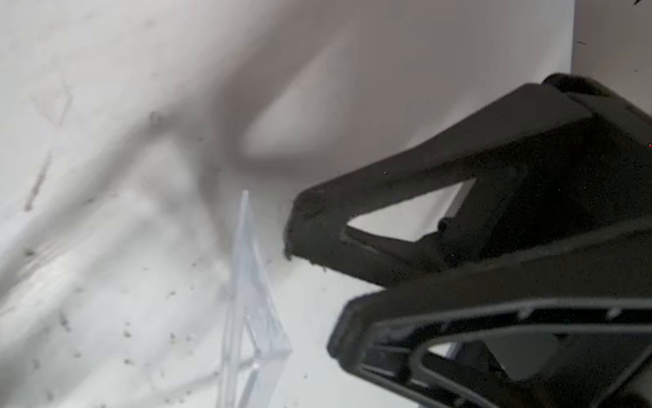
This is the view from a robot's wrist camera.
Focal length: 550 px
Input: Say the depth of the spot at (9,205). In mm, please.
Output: 91
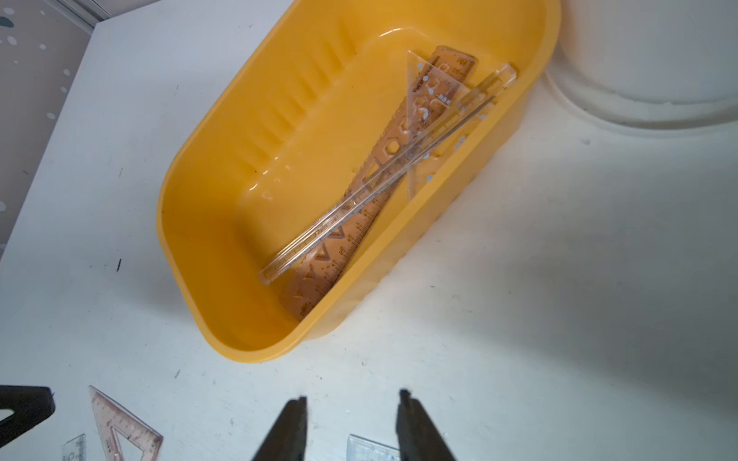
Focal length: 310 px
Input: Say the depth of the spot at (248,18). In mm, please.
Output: 333
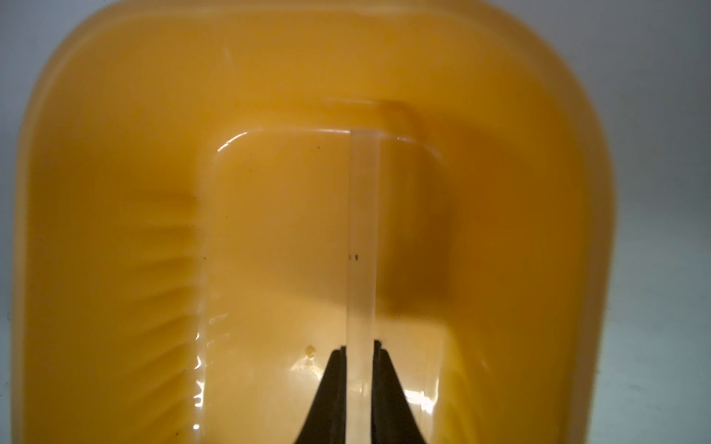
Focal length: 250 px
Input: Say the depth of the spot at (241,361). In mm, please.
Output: 133
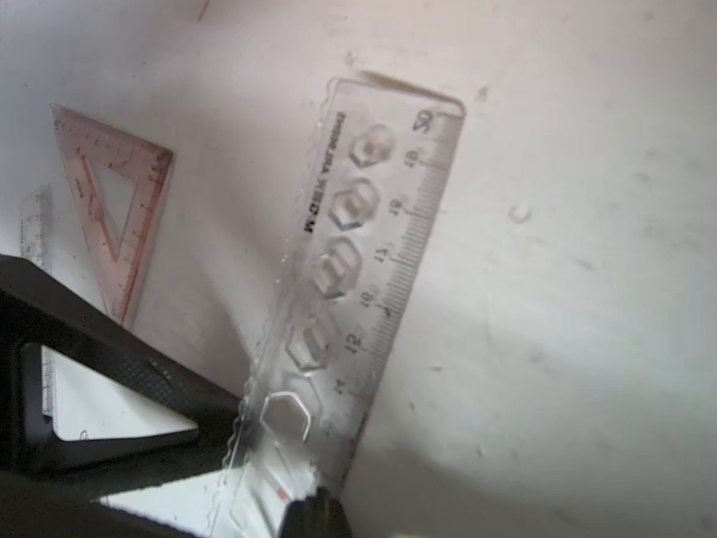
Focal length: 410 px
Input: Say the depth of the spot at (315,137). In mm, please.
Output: 105
